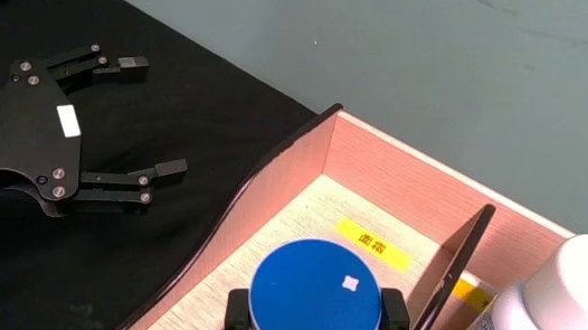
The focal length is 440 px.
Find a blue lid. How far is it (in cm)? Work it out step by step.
Position in the image: (315, 307)
Endpoints: (249, 301), (379, 301)
Span in pixels = 379 - 249 = 130 px
Physical span ≈ 4.7 cm
Distance = focal length · physical span / span in pixels = 440 · 4.7 / 130 = 15.9 cm
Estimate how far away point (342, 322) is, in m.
0.154
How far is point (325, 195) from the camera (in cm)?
29.9
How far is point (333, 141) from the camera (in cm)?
29.2
